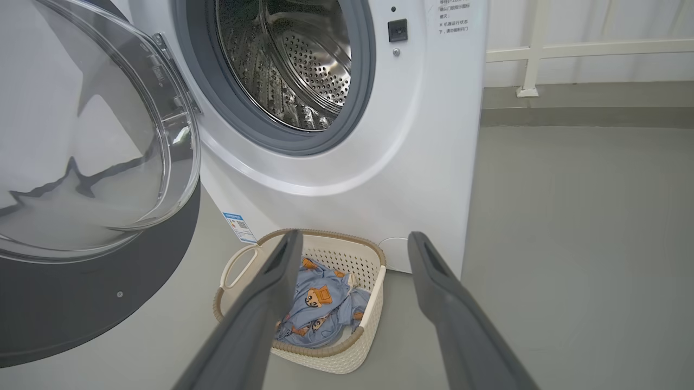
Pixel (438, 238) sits 440 millimeters from the camera.
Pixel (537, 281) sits 485 millimeters from the camera.
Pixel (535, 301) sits 459 millimeters from the camera.
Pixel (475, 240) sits 586 millimeters from the camera.
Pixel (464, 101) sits 295 millimeters from the camera.
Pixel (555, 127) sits 887 millimeters from the camera.
